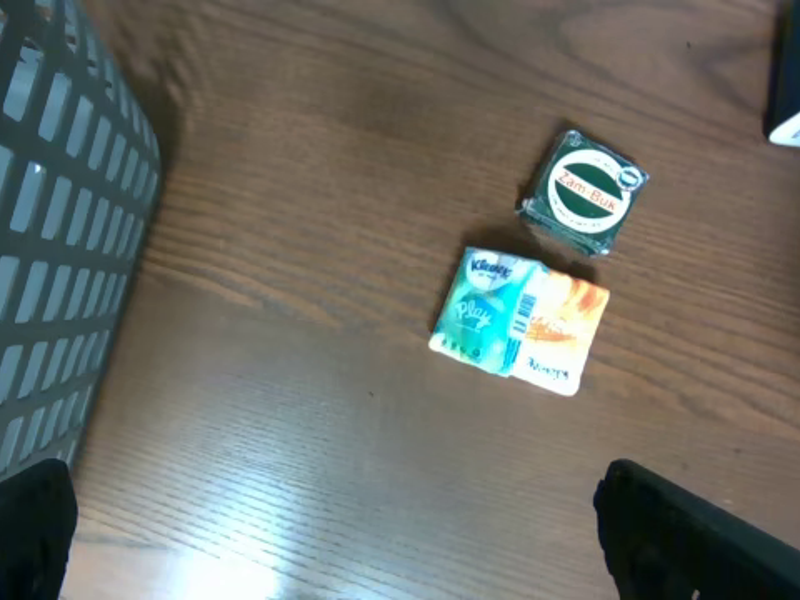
Am I right that the dark green round-labelled Zam-Buk tin is wider than 100 mm?
nope
Could you estimate how far the dark green round-labelled Zam-Buk tin is from the camera?
360 mm
